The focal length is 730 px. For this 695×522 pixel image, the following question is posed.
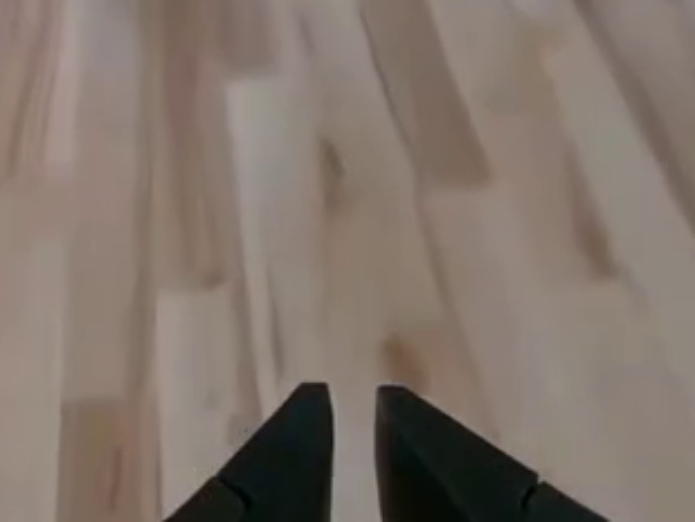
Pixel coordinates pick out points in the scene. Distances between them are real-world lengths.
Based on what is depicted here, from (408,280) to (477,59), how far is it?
171 millimetres

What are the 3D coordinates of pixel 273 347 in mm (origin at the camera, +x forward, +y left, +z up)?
(340, 36, -41)

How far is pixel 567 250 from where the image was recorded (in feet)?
1.25

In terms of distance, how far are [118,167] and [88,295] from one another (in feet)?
0.28

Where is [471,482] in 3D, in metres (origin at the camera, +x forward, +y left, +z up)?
(0.074, -0.012, -0.022)

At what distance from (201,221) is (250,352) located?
8.4cm

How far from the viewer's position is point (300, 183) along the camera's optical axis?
1.313 ft

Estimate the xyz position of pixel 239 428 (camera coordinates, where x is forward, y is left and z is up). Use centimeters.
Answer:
(31.6, 4.8, -7.4)

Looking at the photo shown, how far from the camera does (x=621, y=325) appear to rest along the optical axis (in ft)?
1.17

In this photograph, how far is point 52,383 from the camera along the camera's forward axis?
324mm

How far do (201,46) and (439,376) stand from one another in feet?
0.87

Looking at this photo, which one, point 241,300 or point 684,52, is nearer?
point 241,300

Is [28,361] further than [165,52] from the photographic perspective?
No

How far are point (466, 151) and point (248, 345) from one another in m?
0.17

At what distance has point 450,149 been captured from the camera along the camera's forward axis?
41.8 cm

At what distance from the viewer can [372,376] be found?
1.096 feet

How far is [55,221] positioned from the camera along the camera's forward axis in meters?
0.38

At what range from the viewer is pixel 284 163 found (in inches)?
16.04

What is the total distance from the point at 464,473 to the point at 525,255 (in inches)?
12.27

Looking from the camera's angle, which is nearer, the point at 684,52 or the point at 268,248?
the point at 268,248

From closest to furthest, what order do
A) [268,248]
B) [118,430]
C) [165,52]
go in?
[118,430] → [268,248] → [165,52]

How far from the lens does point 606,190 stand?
404 millimetres

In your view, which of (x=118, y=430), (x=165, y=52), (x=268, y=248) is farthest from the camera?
(x=165, y=52)
